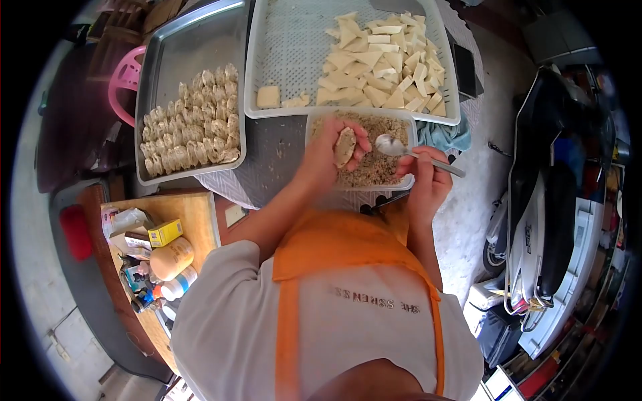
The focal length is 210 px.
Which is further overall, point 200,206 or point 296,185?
point 200,206

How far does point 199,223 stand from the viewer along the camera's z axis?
1.914ft

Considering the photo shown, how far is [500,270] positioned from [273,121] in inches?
57.56

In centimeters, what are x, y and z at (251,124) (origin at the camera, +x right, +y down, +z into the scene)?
(-15.9, -18.6, 39.5)

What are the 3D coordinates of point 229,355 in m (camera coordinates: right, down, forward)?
(-0.077, 0.116, 0.121)

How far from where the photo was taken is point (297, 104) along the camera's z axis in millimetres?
364

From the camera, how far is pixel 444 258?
1.287m

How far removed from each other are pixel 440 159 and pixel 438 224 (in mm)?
1166

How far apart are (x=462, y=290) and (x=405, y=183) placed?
5.042 feet

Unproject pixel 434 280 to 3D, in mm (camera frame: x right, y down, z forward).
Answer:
(221, 139, 354)

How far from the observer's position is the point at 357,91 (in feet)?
1.182

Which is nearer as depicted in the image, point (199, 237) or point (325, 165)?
point (325, 165)

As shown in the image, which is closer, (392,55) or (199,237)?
(392,55)

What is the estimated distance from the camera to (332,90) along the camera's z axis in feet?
1.178

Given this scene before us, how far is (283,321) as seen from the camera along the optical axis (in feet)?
0.530

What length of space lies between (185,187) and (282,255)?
1216 millimetres

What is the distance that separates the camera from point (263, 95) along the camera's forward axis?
0.359 meters

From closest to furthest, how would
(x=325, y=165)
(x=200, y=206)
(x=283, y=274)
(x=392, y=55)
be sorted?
(x=283, y=274) < (x=325, y=165) < (x=392, y=55) < (x=200, y=206)

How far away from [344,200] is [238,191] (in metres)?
0.237

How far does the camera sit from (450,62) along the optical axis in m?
0.321

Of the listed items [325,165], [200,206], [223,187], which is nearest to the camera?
[325,165]

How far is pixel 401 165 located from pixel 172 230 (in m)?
0.655

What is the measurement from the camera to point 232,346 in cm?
12.8
